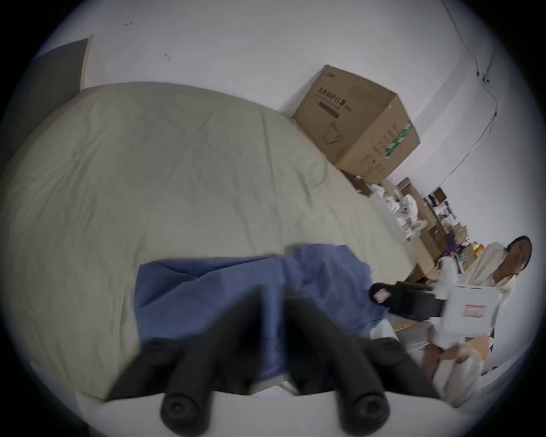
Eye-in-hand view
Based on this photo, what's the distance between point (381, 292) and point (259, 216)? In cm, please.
24.6 cm
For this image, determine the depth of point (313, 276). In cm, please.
24.3 cm
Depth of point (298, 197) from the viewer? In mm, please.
397 mm
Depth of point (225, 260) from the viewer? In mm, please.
212 mm
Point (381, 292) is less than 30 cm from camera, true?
yes
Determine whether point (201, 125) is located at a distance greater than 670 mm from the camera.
no
